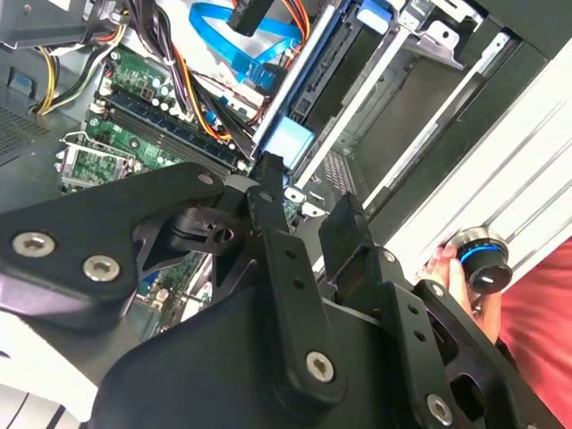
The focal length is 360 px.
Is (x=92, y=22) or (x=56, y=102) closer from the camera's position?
(x=92, y=22)

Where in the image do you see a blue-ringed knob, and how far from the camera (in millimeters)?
[483,259], 396 millimeters

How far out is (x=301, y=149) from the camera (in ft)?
0.698

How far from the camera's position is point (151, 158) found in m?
0.372

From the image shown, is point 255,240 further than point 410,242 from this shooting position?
No

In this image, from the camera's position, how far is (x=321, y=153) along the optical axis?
8.55 inches

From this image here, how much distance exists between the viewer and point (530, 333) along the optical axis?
1.841ft

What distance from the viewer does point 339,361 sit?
0.065 metres

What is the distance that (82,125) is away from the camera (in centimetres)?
36.4

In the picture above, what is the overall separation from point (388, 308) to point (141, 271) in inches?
2.53

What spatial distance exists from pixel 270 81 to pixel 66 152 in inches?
10.95

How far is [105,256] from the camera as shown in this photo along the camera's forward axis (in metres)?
0.067

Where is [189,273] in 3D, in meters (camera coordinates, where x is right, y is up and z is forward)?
(-0.104, -0.067, 0.392)

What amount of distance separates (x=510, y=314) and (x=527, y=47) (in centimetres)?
52.7

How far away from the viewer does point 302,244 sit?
94mm

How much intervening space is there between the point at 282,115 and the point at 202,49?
0.577ft

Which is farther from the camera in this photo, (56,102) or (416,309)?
(56,102)

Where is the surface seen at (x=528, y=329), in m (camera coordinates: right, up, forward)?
(0.391, -0.186, 0.560)
